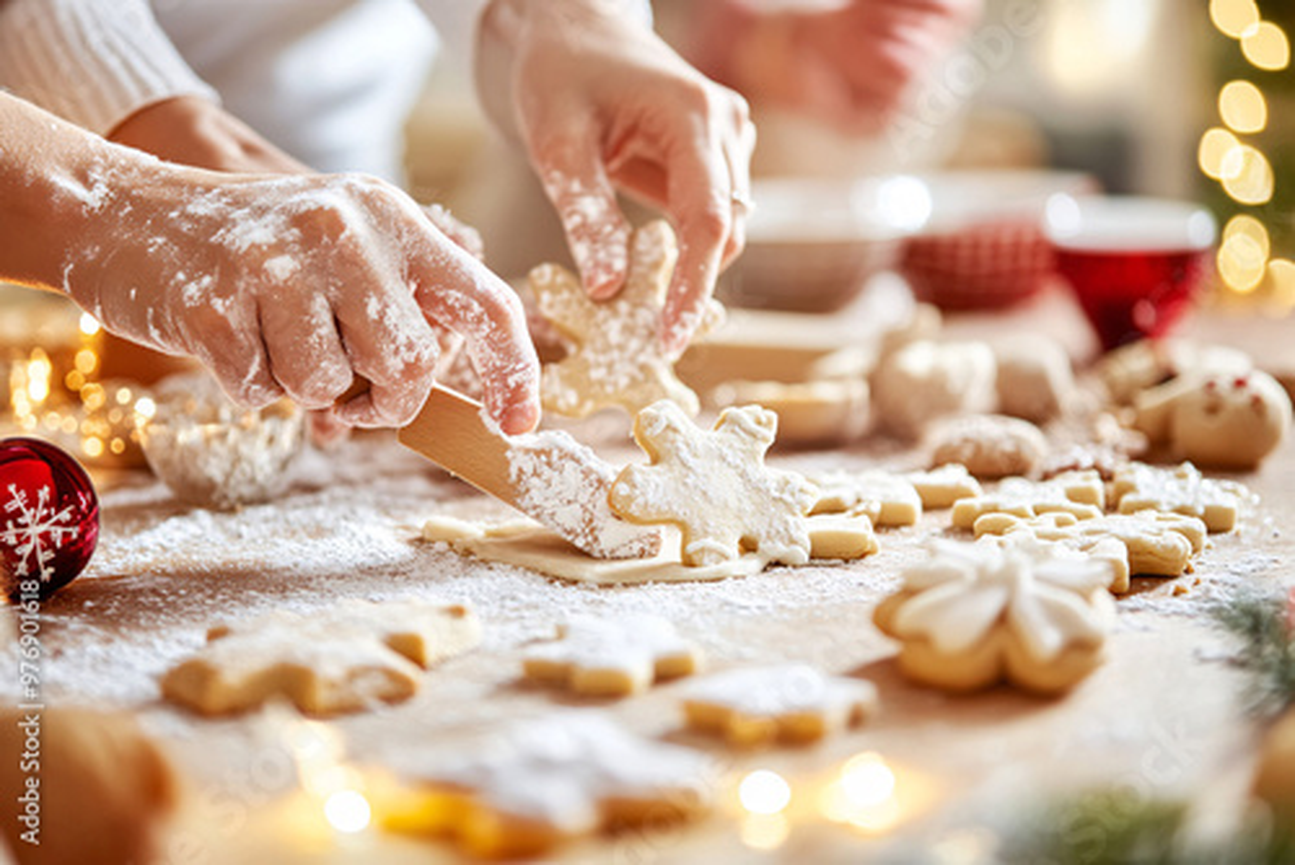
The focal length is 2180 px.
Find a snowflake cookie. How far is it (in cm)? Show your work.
Position in the image: (322, 659)
Edge pixels: (161, 685), (480, 630)
Size in the image = sqrt((480 - 161)^2 + (685 - 630)^2) = 324 px
Actual size: about 10.5 cm
Distance from the camera = focal length * actual size / size in the image = 2180 * 10.5 / 324 = 70.6 cm
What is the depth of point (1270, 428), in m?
0.933
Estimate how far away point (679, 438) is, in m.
0.814
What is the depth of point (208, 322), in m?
0.753
